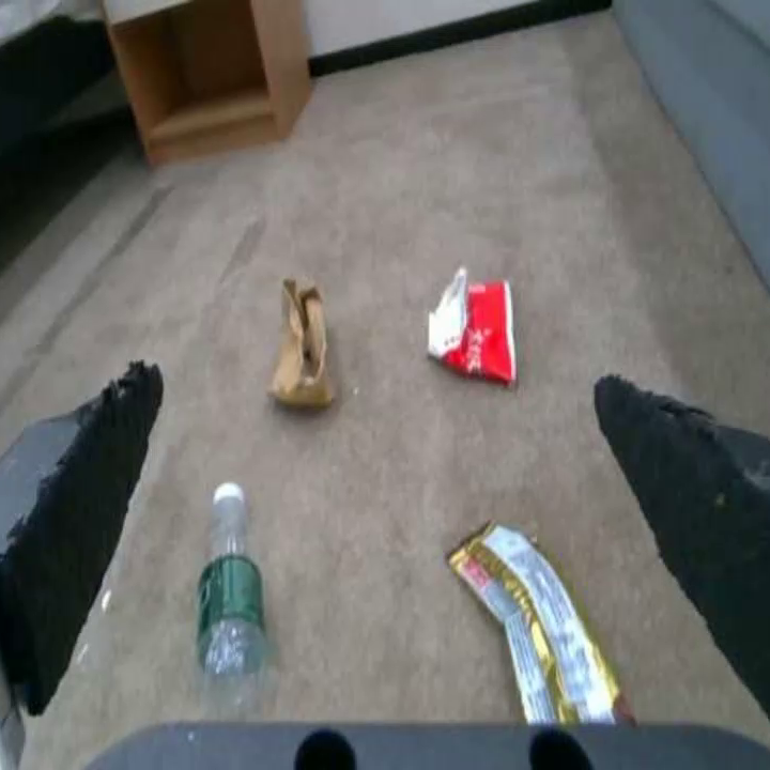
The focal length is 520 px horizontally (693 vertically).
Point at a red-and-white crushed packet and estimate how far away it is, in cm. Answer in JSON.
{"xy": [474, 330], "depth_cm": 65.1}
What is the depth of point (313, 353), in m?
0.643
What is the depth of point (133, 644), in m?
0.509
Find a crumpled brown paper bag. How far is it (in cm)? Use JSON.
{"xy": [301, 344], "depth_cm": 64.8}
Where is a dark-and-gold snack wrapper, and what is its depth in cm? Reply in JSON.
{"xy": [538, 622], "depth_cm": 39.4}
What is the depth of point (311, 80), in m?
1.597
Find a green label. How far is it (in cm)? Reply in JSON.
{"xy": [230, 600], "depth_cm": 43.8}
